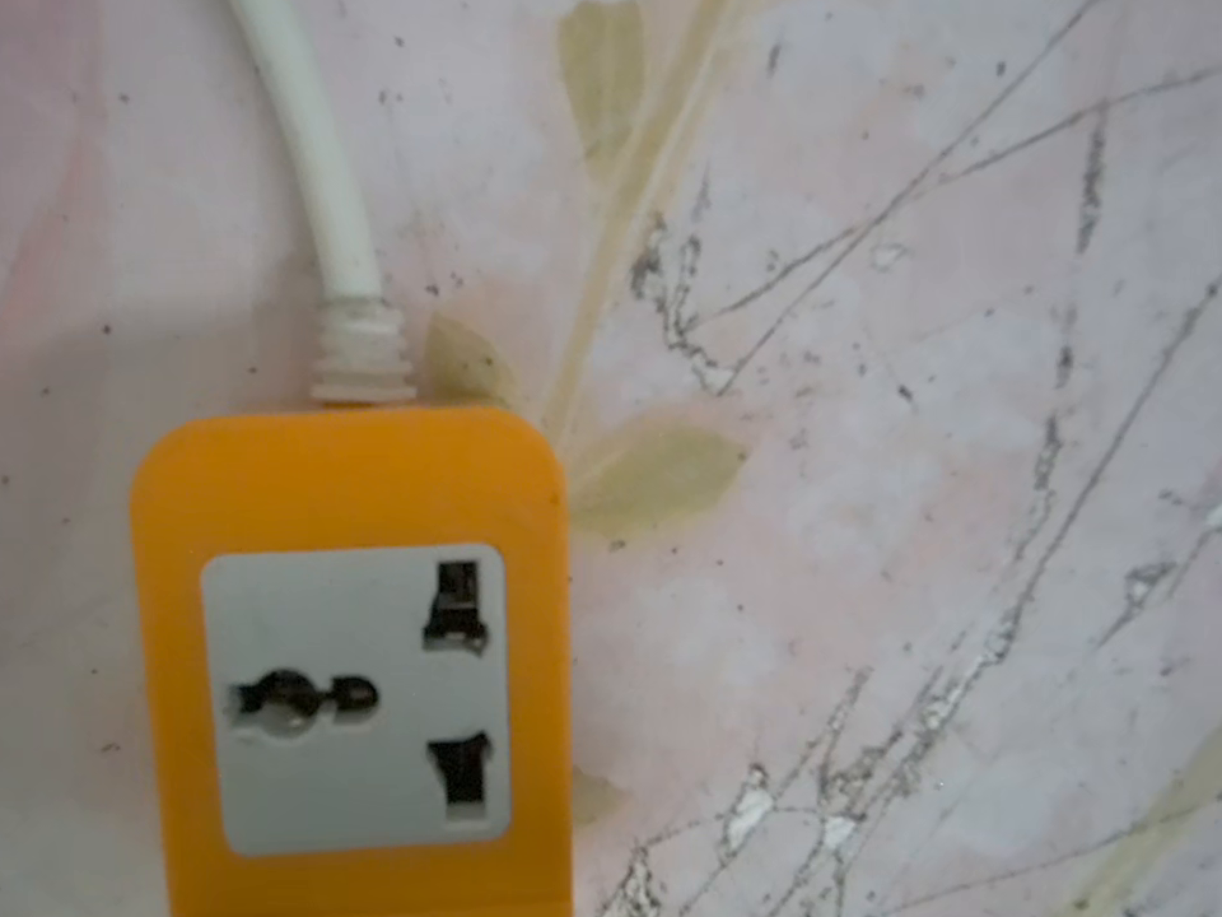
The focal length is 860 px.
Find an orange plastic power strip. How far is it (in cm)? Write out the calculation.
Pixel: (346, 475)
Endpoints: (168, 878), (569, 872)
Apparent size = √((569 − 168)² + (878 − 872)²) = 401 px
Real size ≈ 4.6 cm
Distance from the camera = focal length × real size / apparent size = 860 × 4.6 / 401 = 9.9 cm
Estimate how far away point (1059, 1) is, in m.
0.12
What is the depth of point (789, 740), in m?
0.14
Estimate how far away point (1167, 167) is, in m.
0.12
